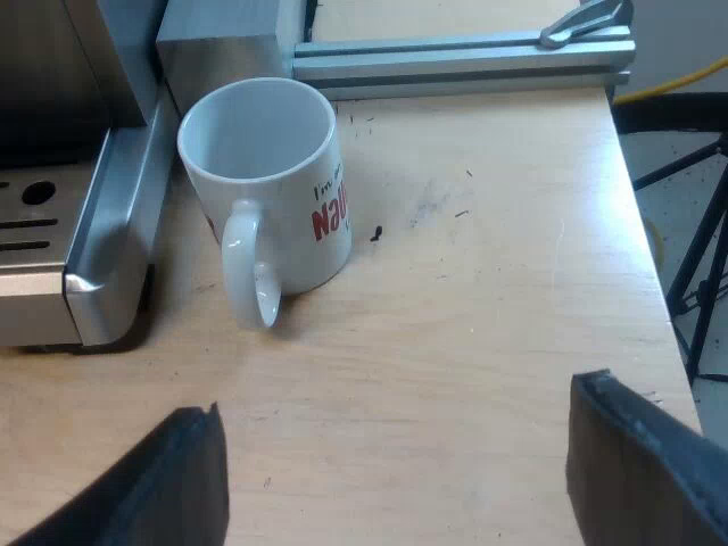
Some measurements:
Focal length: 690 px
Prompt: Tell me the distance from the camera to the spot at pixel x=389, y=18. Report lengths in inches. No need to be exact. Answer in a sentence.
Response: The depth of the spot at pixel x=389, y=18 is 23 inches.

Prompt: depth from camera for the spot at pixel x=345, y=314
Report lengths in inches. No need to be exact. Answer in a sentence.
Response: The distance from the camera to the spot at pixel x=345, y=314 comes out to 16 inches.

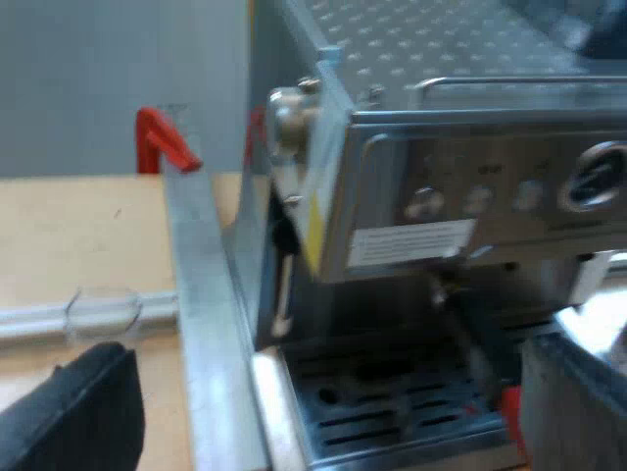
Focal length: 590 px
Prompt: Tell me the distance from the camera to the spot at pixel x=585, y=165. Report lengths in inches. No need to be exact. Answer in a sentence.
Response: The depth of the spot at pixel x=585, y=165 is 13 inches.

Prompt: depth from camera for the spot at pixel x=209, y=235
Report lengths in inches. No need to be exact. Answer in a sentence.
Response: The distance from the camera to the spot at pixel x=209, y=235 comes out to 25 inches.

